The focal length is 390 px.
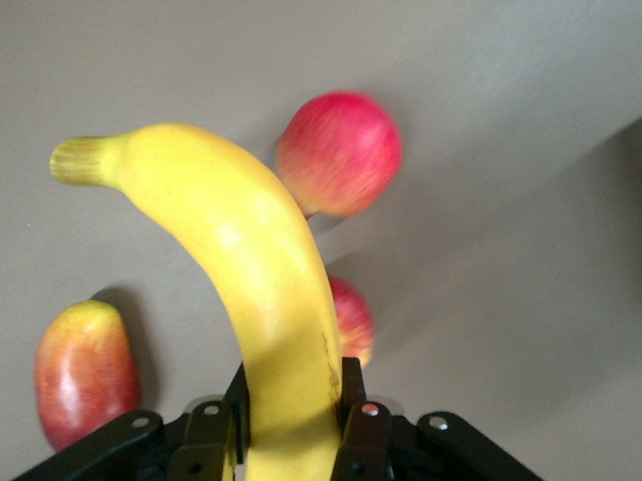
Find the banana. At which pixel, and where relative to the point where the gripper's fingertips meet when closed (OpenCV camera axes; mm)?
(246, 272), offset (-13, -54, -50)

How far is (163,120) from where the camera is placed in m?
0.285

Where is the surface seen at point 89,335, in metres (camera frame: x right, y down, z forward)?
(-0.161, 0.062, 0.265)

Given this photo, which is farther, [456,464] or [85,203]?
[85,203]

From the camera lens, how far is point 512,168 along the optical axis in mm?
284

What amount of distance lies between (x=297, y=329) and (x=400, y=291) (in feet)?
0.637

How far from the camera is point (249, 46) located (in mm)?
276

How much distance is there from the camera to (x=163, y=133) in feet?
0.392

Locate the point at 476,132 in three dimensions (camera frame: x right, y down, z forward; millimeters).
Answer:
(111, -81, 281)

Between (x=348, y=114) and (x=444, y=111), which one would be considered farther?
(x=444, y=111)

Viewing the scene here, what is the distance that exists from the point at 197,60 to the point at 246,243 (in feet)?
0.729

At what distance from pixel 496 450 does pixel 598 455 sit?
12.20 inches

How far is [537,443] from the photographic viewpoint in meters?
0.317

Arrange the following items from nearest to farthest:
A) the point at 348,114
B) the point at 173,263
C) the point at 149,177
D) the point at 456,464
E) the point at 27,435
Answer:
the point at 456,464
the point at 149,177
the point at 348,114
the point at 173,263
the point at 27,435

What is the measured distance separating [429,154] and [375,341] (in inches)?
5.84

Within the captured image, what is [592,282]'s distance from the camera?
11.65 inches

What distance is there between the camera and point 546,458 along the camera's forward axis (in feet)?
1.047

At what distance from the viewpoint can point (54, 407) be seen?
0.261 m
